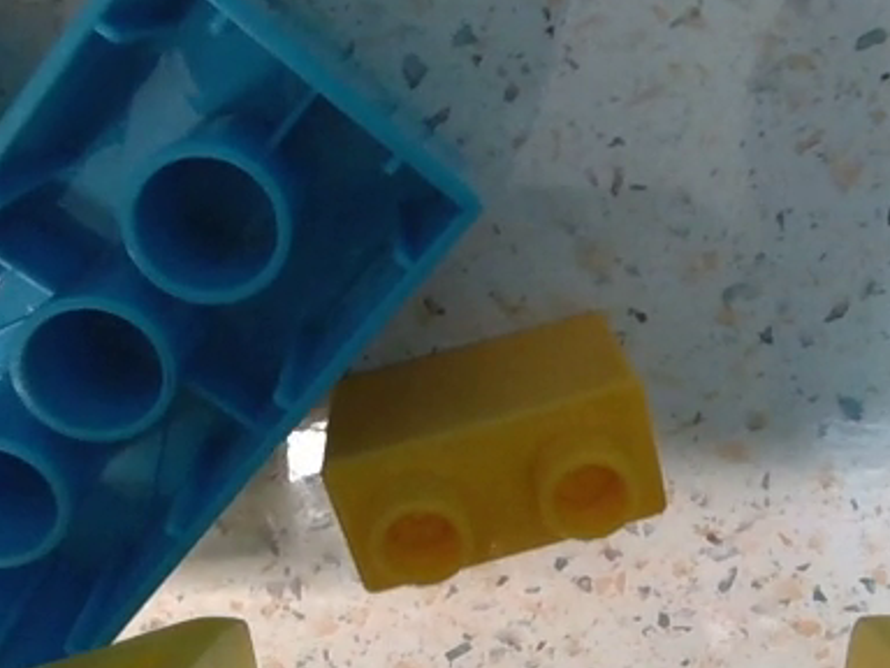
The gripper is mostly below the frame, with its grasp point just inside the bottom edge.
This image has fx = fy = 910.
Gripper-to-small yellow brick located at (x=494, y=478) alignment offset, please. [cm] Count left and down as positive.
(0.5, -2.0)
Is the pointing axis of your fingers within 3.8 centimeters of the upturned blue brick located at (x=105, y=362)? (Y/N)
N.
